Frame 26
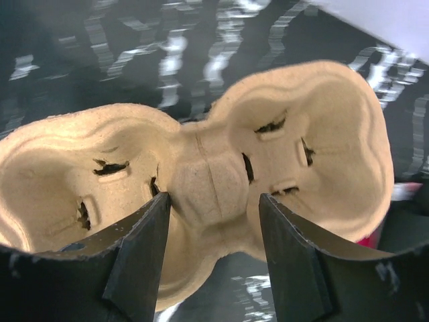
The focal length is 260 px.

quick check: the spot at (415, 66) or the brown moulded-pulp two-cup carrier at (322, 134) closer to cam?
brown moulded-pulp two-cup carrier at (322, 134)
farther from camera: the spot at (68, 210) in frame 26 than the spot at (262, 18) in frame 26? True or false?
false
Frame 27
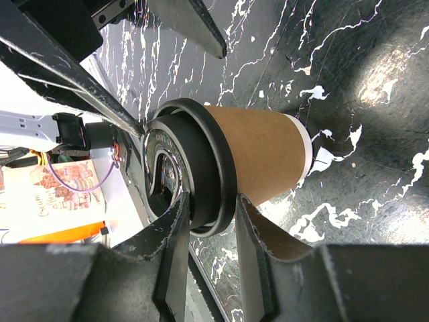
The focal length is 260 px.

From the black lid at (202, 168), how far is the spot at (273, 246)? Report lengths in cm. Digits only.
6.8
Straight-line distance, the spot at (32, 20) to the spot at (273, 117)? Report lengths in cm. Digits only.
14.6
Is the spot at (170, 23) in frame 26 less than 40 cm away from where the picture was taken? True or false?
true
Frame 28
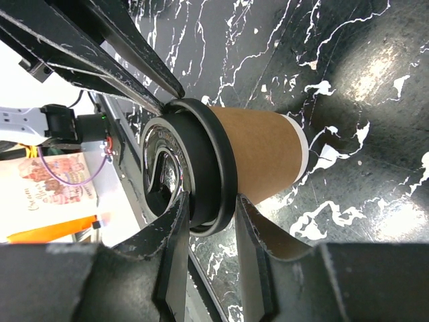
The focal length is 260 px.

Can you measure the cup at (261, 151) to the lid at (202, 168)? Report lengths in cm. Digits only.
4.3
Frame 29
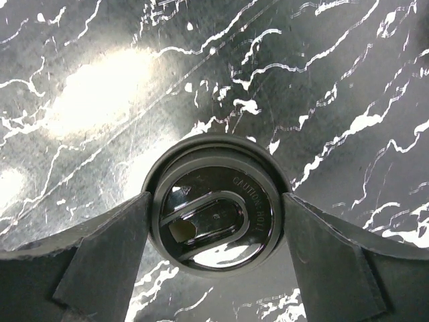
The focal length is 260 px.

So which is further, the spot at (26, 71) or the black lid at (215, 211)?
spot at (26, 71)
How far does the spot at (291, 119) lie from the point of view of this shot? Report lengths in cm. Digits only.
23.0
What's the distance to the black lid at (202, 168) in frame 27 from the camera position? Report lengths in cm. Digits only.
13.6
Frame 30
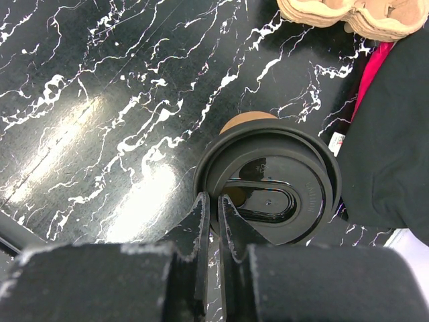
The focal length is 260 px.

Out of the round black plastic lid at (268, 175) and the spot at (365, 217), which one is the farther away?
spot at (365, 217)
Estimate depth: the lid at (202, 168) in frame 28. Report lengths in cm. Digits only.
13.6
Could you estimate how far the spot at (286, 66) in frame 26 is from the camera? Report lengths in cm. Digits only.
21.1
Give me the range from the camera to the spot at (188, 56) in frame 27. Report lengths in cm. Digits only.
32.1
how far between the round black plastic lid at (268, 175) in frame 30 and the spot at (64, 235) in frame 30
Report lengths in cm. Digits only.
36.2
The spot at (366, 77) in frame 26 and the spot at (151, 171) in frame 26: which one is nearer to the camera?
spot at (151, 171) in frame 26
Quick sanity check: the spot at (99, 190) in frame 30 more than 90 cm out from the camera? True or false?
false
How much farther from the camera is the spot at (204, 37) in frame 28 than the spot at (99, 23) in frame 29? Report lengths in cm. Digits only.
6.2
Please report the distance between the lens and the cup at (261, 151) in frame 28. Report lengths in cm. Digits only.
16.0
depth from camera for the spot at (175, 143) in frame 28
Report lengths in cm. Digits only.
14.4
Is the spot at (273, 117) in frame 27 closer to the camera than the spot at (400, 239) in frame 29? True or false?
true
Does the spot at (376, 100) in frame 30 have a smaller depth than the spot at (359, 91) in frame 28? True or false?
false
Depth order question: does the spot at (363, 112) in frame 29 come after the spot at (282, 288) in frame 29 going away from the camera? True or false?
false
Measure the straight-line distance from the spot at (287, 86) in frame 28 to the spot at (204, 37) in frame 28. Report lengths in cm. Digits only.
12.6
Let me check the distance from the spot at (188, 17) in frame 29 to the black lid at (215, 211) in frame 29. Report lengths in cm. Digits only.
16.4
